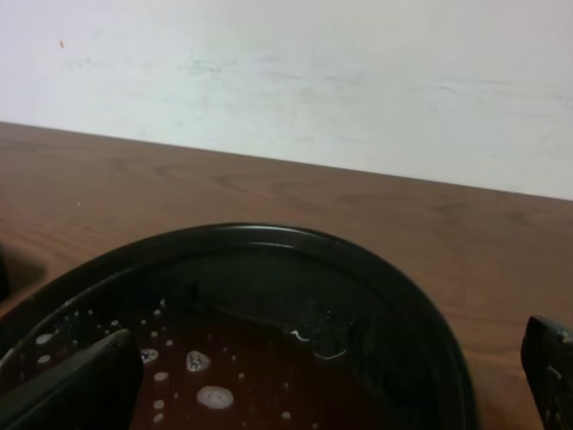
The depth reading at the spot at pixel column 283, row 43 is 57 cm.
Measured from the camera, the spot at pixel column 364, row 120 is 58 cm away.
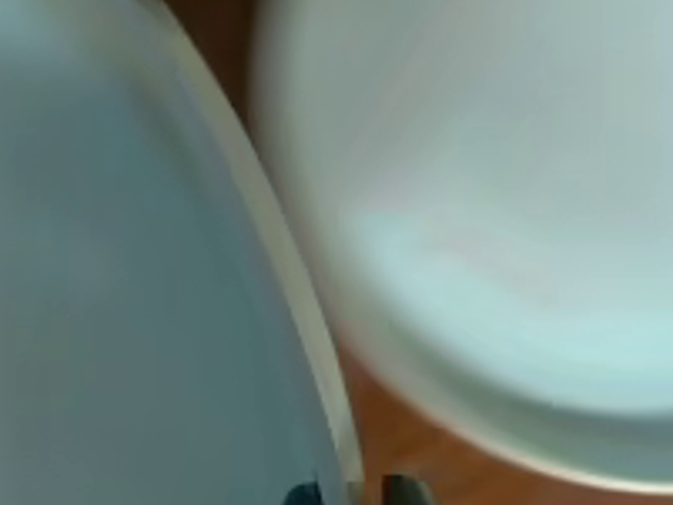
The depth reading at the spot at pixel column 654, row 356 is 27 cm.
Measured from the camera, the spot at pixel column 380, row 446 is 27 cm away.
